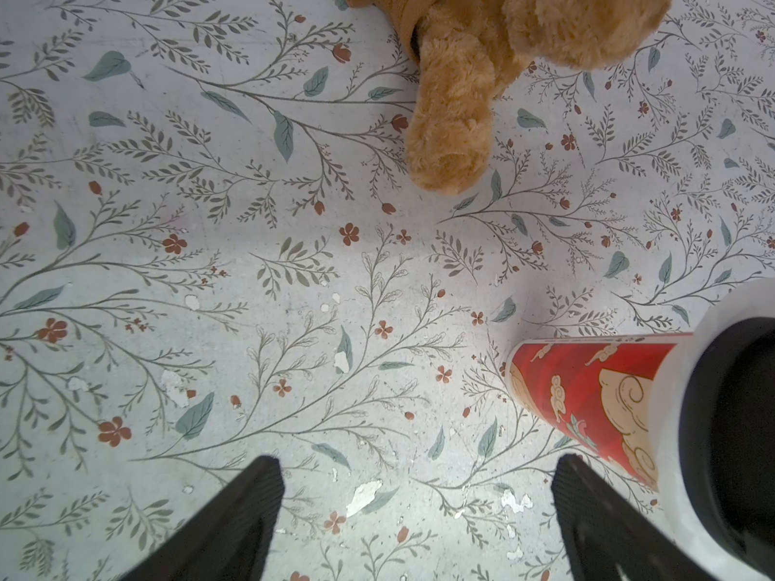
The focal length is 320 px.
### If the box drawn around the brown plush toy near x=455, y=126 is expanded until it covers the black lid near x=737, y=402 too, which vertical edge of the box stays where it was, the left or right one? Format: JSON
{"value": "left"}

### Does `assert z(the brown plush toy near x=455, y=126) <= z(the black lid near x=737, y=402)` pass, with z the distance along the camera's optical axis? Format: JSON
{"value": "no"}

### If the robot visits the brown plush toy near x=455, y=126 first and then the black lid near x=737, y=402, which way does it travel between them, right or left? Format: JSON
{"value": "right"}

### Would the brown plush toy near x=455, y=126 need a longer hook than the black lid near x=737, y=402 to pull it in to the camera? Format: JSON
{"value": "yes"}

